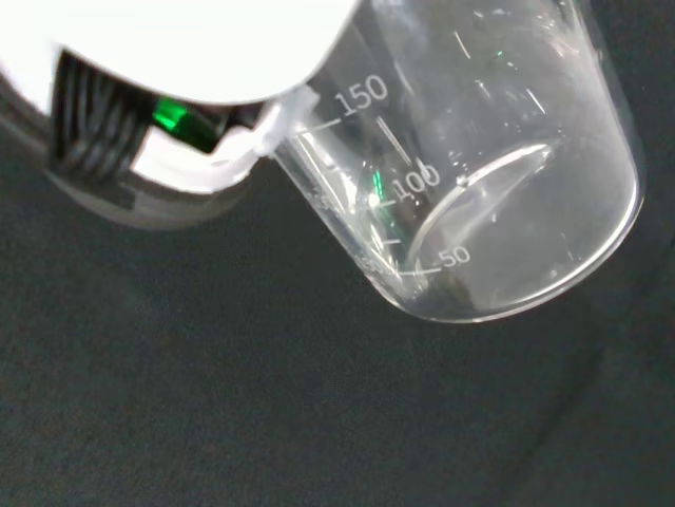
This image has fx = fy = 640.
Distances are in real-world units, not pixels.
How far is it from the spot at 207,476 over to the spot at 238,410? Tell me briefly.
roughly 27 mm
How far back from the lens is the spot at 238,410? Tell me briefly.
Depth: 253 mm.
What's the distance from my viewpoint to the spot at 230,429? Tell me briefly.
Roughly 252 mm from the viewpoint.
